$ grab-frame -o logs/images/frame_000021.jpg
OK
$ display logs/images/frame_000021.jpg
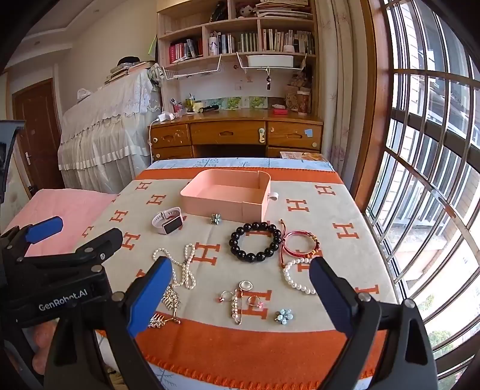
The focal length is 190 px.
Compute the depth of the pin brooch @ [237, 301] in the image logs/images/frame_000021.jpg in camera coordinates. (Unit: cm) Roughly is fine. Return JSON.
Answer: {"estimate_cm": 23}
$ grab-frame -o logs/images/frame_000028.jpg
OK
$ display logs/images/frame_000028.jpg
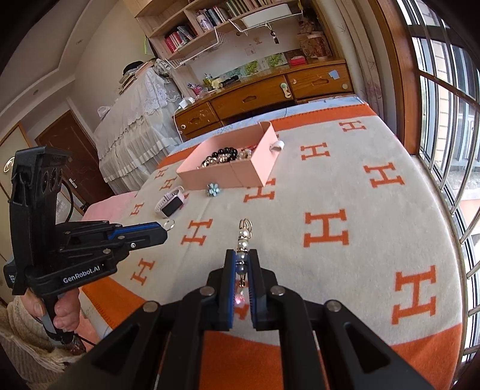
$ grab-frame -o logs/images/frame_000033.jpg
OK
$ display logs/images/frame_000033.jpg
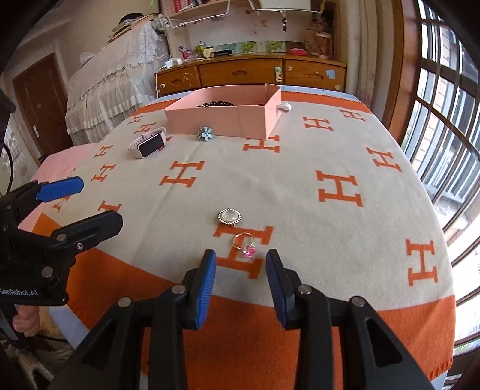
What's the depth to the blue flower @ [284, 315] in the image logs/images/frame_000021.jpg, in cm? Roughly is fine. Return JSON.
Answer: {"estimate_cm": 19}
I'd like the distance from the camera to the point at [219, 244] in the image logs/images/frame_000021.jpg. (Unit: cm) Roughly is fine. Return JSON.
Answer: {"estimate_cm": 31}
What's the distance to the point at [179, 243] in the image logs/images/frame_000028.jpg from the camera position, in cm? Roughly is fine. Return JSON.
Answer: {"estimate_cm": 26}
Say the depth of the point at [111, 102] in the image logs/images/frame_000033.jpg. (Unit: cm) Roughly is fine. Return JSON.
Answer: {"estimate_cm": 101}
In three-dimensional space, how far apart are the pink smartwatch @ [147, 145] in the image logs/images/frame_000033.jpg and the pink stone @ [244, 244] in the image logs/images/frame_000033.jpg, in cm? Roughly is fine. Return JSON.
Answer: {"estimate_cm": 21}
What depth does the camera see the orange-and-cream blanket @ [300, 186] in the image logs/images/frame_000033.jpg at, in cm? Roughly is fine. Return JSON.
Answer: {"estimate_cm": 17}
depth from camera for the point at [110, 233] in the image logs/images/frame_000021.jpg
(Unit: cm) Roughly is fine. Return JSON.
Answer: {"estimate_cm": 12}
